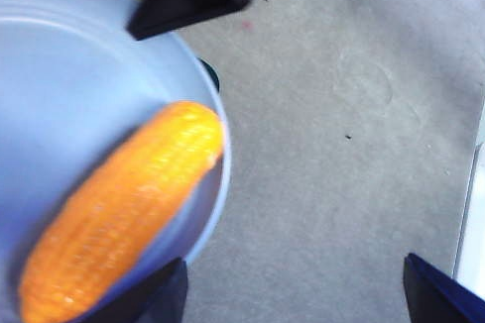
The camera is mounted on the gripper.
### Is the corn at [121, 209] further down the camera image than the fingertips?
no

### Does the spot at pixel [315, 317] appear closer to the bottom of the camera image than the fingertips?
yes

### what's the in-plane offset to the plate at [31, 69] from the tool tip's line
160 millimeters to the left; 27 millimeters up

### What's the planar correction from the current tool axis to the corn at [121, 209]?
93 millimeters to the left; 36 millimeters down

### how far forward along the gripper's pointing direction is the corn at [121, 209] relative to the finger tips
about 106 millimeters

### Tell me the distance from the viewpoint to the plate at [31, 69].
about 272 millimeters

